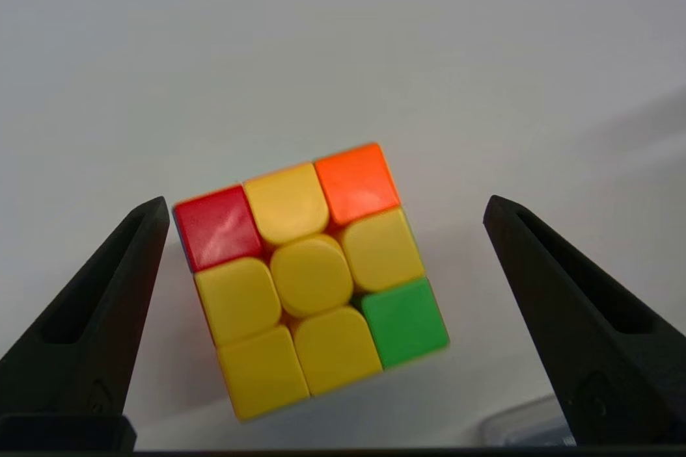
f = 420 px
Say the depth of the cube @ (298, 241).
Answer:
approx. 10.4 cm
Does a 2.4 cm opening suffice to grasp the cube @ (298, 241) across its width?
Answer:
nope
